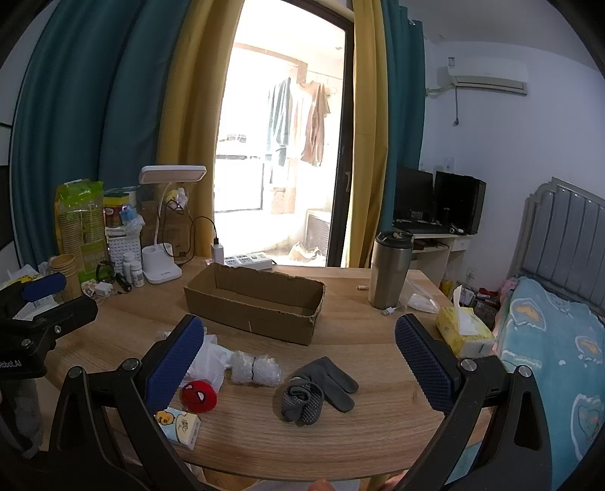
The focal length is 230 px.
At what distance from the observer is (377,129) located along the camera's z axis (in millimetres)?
1026

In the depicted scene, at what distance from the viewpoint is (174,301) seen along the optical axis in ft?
1.530

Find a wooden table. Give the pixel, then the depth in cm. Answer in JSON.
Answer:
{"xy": [378, 426], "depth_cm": 22.2}

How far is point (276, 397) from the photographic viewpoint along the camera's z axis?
0.272m

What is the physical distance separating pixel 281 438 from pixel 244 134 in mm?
1860

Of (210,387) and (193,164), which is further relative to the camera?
(193,164)

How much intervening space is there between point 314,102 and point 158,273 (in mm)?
1715

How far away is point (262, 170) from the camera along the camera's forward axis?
1767mm

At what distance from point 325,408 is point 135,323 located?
383mm

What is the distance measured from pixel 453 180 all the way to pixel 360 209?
1115 millimetres

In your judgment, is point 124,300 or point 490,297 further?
point 490,297

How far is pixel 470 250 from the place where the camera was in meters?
1.698

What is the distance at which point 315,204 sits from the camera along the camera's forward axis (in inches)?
76.97

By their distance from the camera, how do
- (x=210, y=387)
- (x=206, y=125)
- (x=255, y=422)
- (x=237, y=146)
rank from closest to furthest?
(x=255, y=422) < (x=210, y=387) < (x=206, y=125) < (x=237, y=146)

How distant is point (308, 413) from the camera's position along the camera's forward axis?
0.752ft

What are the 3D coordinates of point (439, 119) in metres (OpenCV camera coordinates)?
(1.357, -1.240, 1.705)

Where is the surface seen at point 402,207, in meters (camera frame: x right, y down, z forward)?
(0.780, -0.297, 1.630)

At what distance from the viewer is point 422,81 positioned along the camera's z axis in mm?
1280
